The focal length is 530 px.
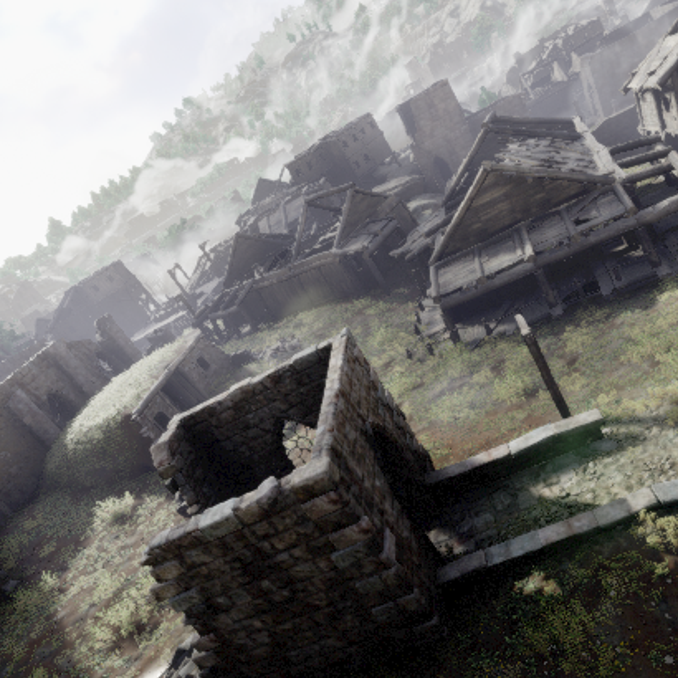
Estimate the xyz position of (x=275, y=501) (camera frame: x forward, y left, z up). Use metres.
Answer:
(9.33, 1.09, -2.87)

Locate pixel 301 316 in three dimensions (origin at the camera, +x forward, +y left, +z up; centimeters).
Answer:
(3681, 246, 151)

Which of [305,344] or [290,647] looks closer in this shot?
[290,647]

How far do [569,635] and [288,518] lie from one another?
533 cm

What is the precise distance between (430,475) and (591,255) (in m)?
14.7

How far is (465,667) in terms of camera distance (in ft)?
31.9

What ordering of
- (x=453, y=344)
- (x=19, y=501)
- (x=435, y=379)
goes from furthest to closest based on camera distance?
(x=19, y=501), (x=453, y=344), (x=435, y=379)

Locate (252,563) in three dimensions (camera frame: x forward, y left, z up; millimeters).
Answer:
(10085, 1617, -4260)

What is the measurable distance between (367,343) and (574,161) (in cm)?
1356

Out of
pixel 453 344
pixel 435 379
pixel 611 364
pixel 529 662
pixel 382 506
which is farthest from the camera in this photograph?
pixel 453 344

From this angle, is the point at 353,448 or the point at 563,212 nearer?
the point at 353,448

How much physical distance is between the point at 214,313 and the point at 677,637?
39.2m

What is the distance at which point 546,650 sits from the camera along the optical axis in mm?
8670

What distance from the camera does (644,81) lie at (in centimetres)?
2917

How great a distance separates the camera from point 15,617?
19.0 metres

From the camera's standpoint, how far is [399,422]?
14.6 metres

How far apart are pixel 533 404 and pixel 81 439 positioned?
20.7 m

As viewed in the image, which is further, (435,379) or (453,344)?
(453,344)

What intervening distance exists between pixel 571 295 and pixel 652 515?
14268 millimetres

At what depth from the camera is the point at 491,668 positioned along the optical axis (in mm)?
9210

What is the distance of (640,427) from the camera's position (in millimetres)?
12982

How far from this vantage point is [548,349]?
20.3m

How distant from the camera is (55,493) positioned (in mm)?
25543
